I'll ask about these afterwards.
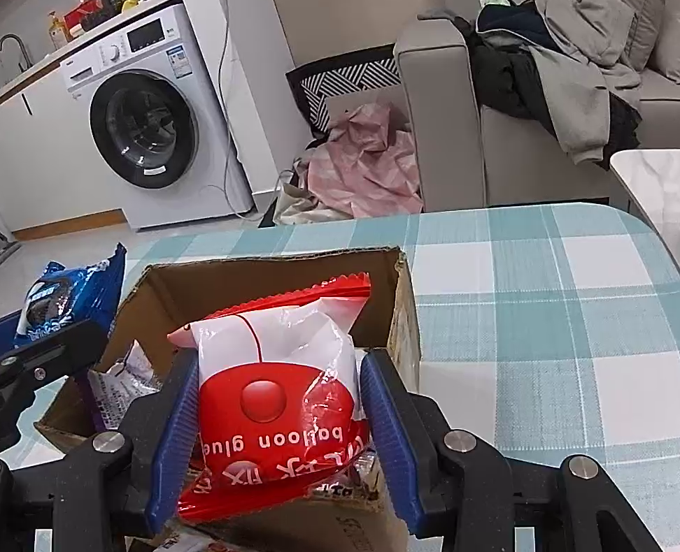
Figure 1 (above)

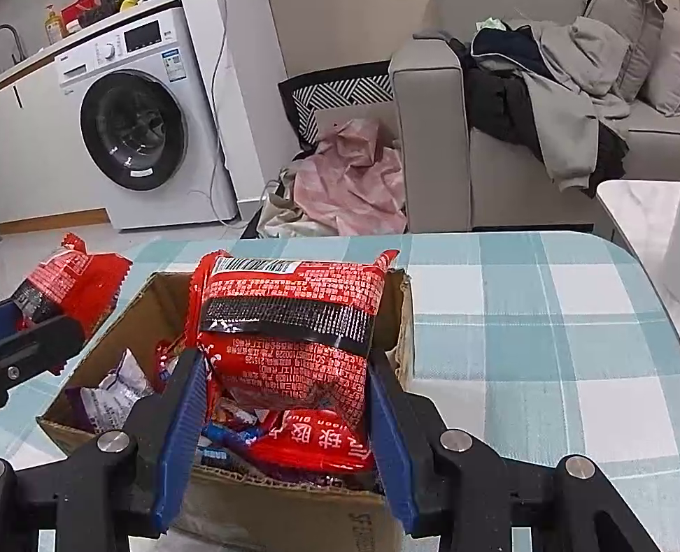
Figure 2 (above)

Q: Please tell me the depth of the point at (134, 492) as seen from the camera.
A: roughly 0.065 m
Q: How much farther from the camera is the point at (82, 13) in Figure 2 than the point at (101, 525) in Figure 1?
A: 1.487 m
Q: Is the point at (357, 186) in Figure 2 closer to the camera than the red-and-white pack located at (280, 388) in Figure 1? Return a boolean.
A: false
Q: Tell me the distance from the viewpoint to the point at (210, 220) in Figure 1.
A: roughly 1.952 m
